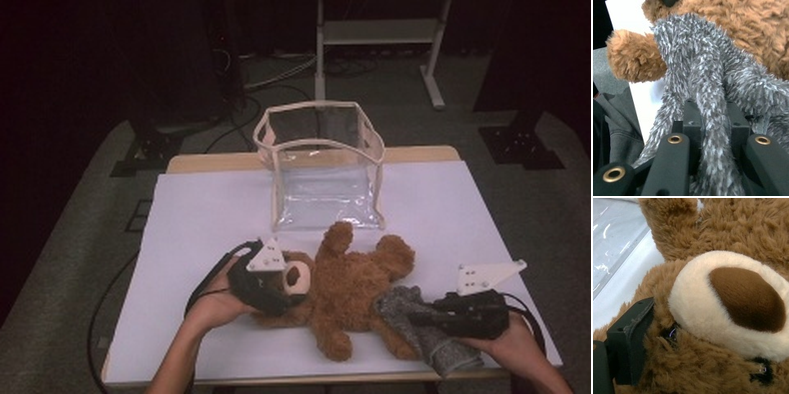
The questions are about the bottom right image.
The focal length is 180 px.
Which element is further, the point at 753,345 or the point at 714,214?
the point at 714,214

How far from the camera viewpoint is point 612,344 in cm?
6.7

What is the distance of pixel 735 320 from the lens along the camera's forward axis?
2.84 inches

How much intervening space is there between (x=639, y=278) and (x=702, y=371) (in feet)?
0.577

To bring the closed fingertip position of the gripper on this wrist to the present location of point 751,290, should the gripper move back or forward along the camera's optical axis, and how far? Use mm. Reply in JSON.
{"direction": "back", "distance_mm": 37}

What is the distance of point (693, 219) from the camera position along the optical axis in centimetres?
16.5

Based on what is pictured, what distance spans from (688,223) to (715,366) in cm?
13.4

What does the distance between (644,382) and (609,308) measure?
0.153 m

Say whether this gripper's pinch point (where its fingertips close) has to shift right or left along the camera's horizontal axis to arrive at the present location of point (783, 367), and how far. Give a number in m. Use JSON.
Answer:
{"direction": "right", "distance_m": 0.021}

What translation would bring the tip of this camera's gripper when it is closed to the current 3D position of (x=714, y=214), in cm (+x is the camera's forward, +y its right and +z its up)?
(5.1, 0.3, 8.3)

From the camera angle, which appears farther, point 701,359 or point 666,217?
point 666,217

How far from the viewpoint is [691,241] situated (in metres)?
0.165

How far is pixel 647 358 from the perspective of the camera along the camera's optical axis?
0.269ft

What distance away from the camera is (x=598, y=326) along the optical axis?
20.3 cm

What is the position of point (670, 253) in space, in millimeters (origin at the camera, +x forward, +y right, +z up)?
(171, -19, 40)

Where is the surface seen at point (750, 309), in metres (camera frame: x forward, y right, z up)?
(0.072, 0.025, -0.006)

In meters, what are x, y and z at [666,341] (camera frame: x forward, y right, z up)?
(0.082, -0.011, -0.021)

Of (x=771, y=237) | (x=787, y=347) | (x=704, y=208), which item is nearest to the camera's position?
(x=787, y=347)

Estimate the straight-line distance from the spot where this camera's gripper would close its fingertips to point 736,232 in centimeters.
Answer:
7.9

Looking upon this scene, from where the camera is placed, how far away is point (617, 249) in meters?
0.261

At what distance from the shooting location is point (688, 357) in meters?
0.078

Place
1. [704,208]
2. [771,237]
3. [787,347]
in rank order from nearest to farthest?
[787,347], [771,237], [704,208]

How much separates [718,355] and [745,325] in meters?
0.017

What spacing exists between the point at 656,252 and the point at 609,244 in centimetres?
7.8

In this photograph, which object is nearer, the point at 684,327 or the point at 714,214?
the point at 684,327

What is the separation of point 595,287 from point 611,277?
0.072 feet

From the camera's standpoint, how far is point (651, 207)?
155 mm
